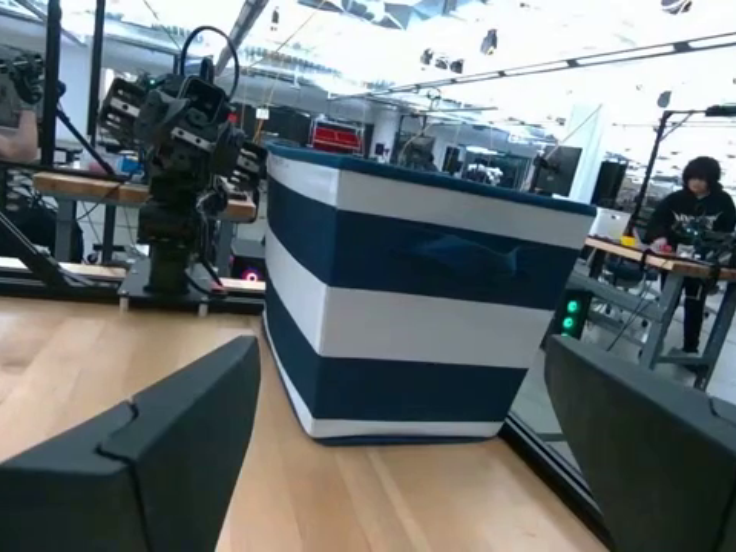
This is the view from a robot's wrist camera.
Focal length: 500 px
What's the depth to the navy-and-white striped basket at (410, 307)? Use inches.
17.0 in

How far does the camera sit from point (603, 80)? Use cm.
474.5 cm

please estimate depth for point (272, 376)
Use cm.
57.0 cm

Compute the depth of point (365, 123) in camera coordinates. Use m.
5.811 m

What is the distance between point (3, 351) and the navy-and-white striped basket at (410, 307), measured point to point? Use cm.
42.5 cm

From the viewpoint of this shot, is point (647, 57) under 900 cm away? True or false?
true

